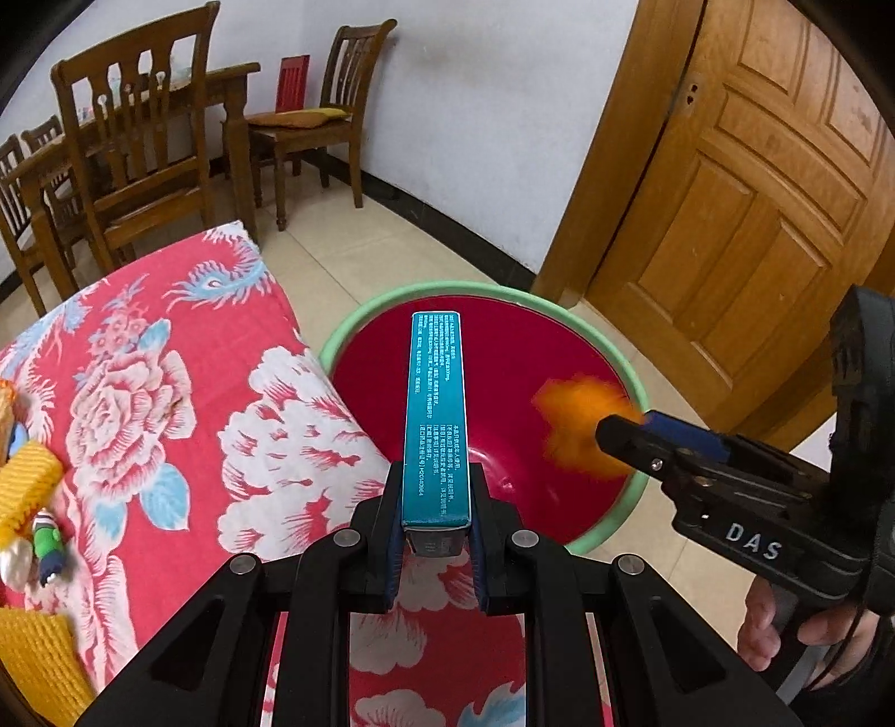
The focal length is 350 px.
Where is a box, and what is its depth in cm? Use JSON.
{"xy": [437, 414], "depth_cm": 11.1}
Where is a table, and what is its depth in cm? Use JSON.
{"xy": [168, 392], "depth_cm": 16.4}
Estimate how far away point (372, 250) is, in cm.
125.2
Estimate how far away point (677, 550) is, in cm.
70.0
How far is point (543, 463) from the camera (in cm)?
39.5
